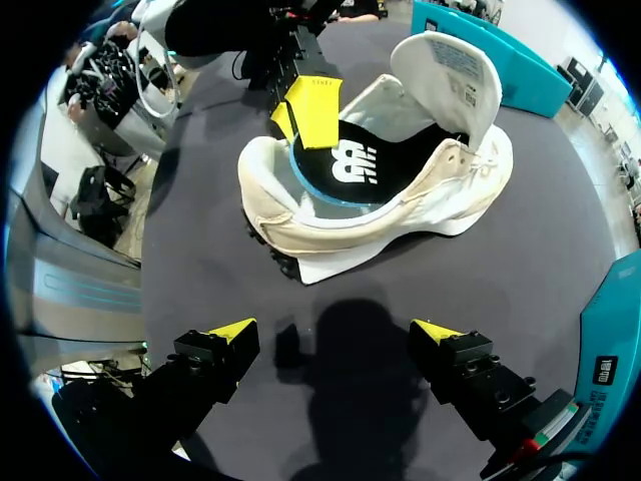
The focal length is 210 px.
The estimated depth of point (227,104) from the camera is 29.2 centimeters.
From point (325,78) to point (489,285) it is 22.6 centimeters.
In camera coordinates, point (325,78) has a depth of 8.1 centimeters.
